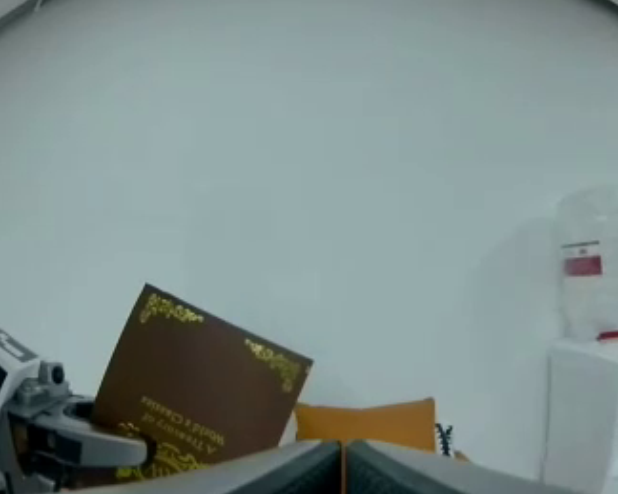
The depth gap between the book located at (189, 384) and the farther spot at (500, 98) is 705 millimeters.
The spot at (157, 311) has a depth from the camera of 220 millimeters.
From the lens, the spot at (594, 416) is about 513 millimeters away.
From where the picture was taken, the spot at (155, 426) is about 192 millimeters away.
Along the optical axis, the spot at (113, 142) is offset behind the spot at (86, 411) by 687 millimeters.
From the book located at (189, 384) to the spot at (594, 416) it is 1058 millimeters.
